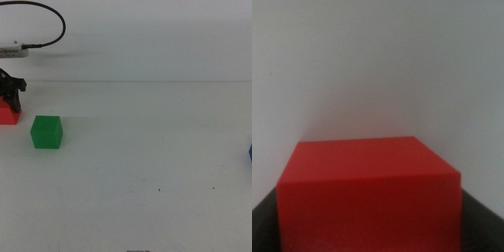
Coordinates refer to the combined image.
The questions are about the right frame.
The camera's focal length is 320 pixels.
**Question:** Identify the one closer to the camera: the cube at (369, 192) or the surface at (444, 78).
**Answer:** The cube at (369, 192)

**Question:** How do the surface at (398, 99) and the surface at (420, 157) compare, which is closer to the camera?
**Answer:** The surface at (420, 157)

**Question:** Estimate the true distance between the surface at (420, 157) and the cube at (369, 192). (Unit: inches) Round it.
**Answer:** Around 1 in

